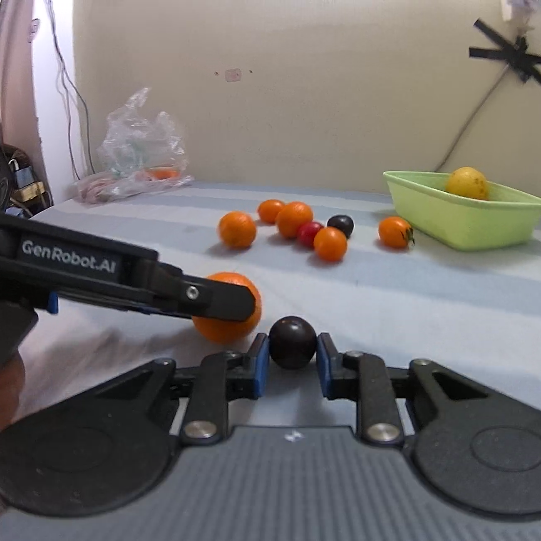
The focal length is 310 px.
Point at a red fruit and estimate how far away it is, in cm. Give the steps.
Location: (308, 233)
Edges: (302, 245), (315, 221)
Size in pixels = sqrt((315 - 302)^2 + (245 - 221)^2) = 27 px
Real size: about 2.5 cm
Distance = focal length * real size / size in pixels = 310 * 2.5 / 27 = 28.7 cm
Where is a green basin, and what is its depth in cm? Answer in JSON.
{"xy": [465, 221], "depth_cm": 24.6}
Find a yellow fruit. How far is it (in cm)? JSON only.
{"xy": [466, 183], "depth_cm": 33.5}
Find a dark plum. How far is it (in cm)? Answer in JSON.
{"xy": [292, 342], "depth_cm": 12.7}
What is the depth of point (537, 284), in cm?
20.7
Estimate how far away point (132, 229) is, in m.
0.370
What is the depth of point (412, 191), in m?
0.295
